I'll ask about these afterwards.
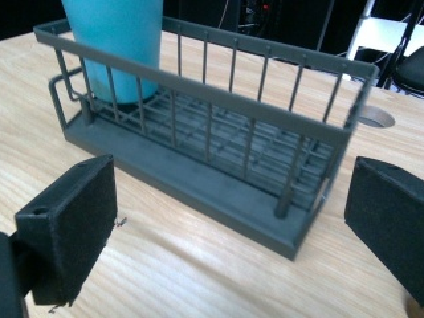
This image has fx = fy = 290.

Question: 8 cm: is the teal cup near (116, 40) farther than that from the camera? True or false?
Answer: True

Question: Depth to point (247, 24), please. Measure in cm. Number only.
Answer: 173.9

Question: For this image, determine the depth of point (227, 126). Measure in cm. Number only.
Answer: 24.2

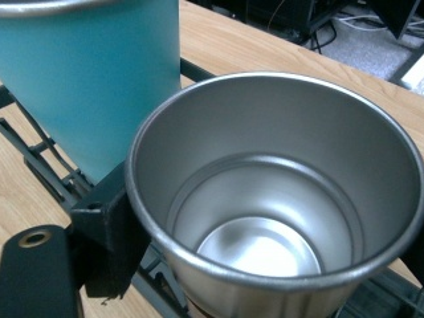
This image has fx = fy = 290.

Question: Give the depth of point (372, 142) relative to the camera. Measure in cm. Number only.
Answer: 8.5

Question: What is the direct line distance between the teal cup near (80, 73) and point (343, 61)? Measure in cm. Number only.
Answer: 153.0

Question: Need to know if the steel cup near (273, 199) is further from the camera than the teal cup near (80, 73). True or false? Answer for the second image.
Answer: True

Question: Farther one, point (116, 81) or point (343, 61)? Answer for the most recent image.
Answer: point (343, 61)

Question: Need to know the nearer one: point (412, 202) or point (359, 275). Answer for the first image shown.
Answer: point (412, 202)

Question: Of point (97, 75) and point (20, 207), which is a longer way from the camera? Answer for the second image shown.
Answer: point (20, 207)

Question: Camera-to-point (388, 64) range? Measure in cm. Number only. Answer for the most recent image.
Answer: 134.8

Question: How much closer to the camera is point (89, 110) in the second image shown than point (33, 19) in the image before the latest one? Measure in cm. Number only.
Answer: 100.4

